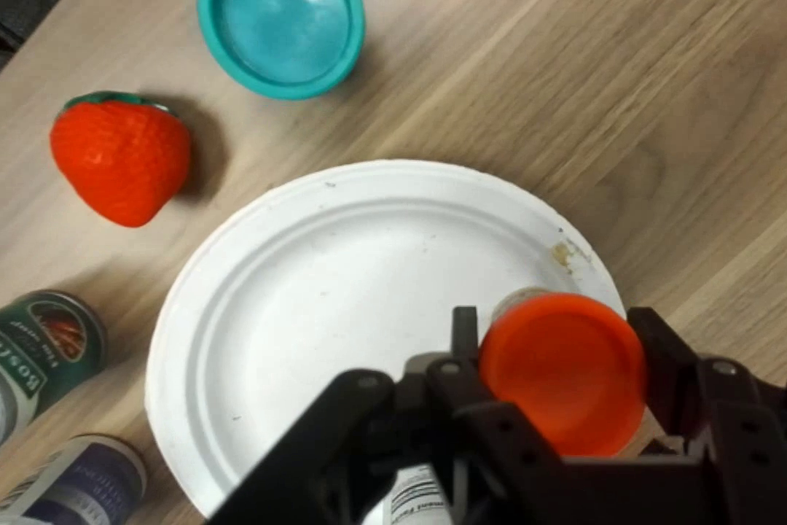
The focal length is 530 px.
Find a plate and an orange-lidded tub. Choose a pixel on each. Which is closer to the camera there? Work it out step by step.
Plate: at (331, 292), depth ≈ 24.6 cm
Orange-lidded tub: at (564, 375), depth ≈ 15.2 cm
Comparison: 15.2 < 24.6
Closer to the camera: orange-lidded tub
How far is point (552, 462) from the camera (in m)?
0.09
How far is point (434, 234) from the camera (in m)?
0.23
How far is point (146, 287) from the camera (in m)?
0.24
